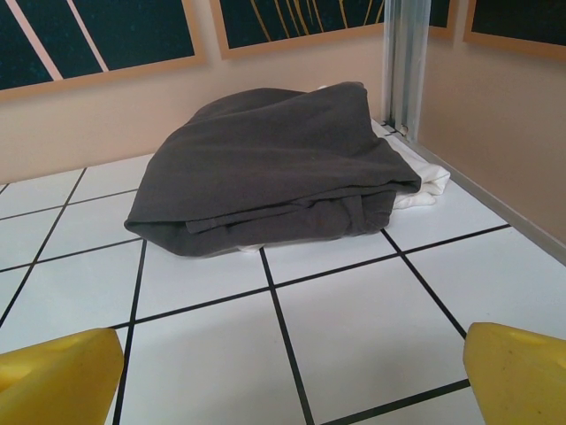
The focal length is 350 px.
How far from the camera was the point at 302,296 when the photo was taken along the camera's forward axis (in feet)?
0.788

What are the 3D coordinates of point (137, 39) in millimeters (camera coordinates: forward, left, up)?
(407, 171, 208)

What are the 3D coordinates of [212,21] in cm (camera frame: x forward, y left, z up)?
(41.5, 8.4, 23.2)

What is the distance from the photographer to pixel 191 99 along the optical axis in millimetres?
455

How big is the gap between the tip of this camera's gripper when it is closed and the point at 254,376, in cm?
11.9

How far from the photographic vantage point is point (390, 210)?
0.916 feet

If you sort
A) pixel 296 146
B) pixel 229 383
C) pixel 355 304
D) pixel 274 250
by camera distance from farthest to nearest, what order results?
1. pixel 296 146
2. pixel 274 250
3. pixel 355 304
4. pixel 229 383

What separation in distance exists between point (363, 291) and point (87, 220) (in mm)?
287

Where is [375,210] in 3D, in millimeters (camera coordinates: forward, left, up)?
(278, -74, 5)

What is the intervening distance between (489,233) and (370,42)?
31.9 cm

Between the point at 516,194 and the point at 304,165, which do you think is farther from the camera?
the point at 516,194

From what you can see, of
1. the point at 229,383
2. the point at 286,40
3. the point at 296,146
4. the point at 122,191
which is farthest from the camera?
the point at 286,40

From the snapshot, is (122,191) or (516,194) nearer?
(516,194)

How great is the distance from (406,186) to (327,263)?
3.80 inches

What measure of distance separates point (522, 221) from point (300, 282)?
9.62 inches

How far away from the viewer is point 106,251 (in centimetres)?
30.9

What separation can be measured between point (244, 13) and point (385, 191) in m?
0.290

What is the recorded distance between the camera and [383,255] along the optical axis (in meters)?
0.263

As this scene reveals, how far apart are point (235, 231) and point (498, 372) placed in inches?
8.42

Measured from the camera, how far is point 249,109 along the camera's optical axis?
38.2 centimetres

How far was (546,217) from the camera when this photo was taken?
0.318m

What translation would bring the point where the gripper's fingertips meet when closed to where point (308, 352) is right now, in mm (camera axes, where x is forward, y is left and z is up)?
(112, -13, -46)

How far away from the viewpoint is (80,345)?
0.079m

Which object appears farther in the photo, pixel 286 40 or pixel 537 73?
pixel 286 40

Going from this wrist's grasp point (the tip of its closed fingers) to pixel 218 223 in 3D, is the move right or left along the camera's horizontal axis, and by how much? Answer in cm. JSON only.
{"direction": "left", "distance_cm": 5.1}

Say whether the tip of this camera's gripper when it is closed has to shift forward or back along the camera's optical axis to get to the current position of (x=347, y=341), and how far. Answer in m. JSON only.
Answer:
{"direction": "forward", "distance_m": 0.115}

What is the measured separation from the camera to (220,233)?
27.3cm
